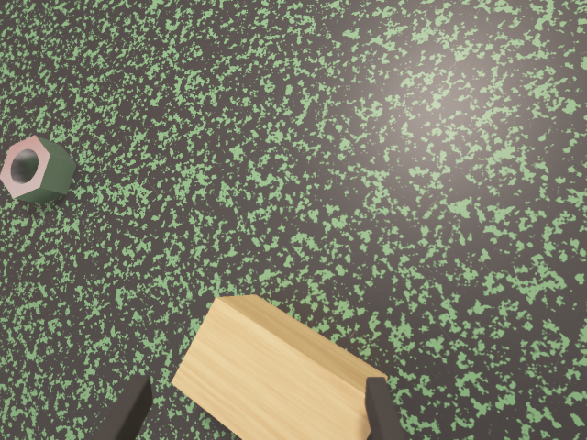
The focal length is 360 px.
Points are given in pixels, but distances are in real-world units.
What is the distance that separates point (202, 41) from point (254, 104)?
0.209 ft

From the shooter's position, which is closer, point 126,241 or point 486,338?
point 486,338

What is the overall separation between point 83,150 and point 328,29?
186mm

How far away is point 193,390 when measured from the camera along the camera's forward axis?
0.503ft

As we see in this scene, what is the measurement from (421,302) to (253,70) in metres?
0.17

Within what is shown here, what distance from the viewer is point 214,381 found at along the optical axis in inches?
5.96

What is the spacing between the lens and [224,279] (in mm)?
208

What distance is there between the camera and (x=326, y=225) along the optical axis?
7.74 inches

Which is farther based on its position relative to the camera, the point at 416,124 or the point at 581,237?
the point at 416,124

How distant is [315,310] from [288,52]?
15.4cm

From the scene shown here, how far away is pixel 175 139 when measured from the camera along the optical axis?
0.769 feet

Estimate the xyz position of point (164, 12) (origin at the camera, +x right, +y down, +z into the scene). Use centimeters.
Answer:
(-9.1, -14.7, 25.6)

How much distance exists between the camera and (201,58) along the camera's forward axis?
240mm

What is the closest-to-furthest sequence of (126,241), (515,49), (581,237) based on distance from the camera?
1. (581,237)
2. (515,49)
3. (126,241)

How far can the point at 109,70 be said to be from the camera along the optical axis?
0.857 ft

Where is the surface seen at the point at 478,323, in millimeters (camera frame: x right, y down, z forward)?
(86, 48, 168)

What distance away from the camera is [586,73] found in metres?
0.17

